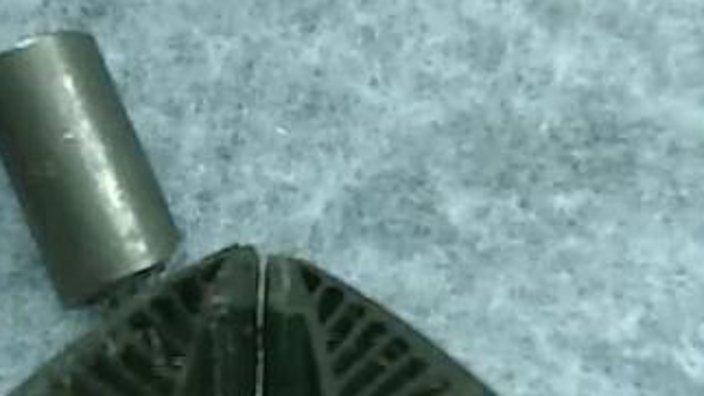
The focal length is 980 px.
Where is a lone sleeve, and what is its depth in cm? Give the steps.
Position in the image: (73, 167)
Endpoints: (14, 191), (139, 140)
Apparent size = √((139 - 14)² + (191 - 140)²) = 135 px
Actual size ≈ 1.8 cm
Distance from the camera = focal length · actual size / apparent size = 980 · 1.8 / 135 = 13.1 cm
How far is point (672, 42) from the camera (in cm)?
13.6
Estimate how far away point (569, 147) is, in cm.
13.5
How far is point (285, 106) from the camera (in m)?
0.140
